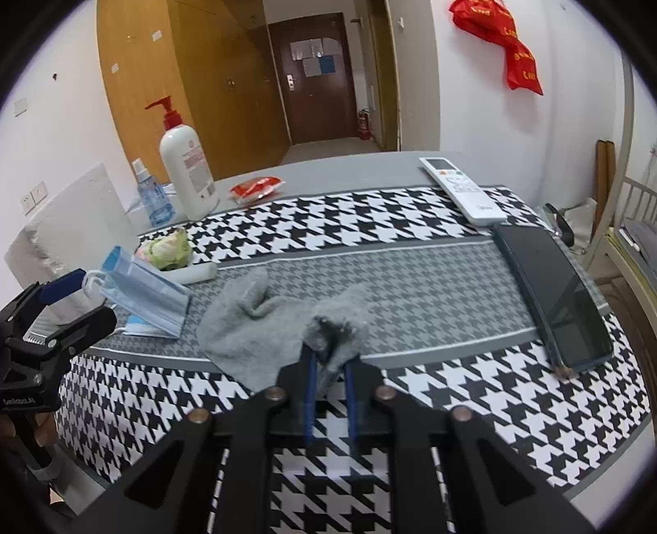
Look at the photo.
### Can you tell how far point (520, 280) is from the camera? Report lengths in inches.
6.5 inches

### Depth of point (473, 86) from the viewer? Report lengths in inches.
30.7 inches

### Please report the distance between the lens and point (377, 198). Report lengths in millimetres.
295 millimetres

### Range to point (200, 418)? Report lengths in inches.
2.5 inches

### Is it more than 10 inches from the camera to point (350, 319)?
no

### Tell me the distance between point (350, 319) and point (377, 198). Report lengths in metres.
0.230 metres

